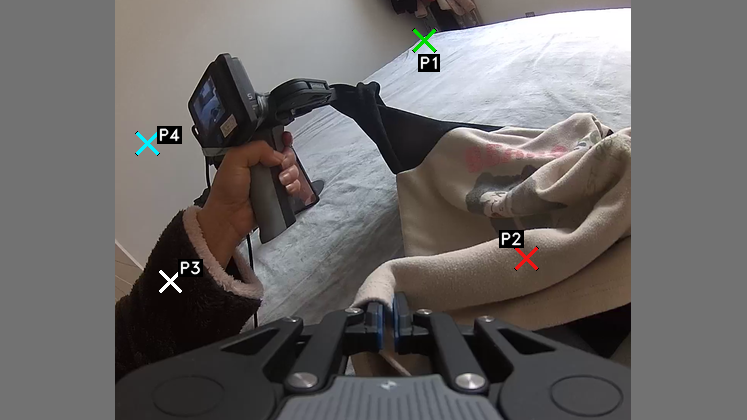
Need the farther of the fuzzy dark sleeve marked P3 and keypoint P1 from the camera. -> Keypoint P1
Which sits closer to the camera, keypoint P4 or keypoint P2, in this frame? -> Keypoint P2
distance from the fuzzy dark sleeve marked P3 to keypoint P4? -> 159.9 cm
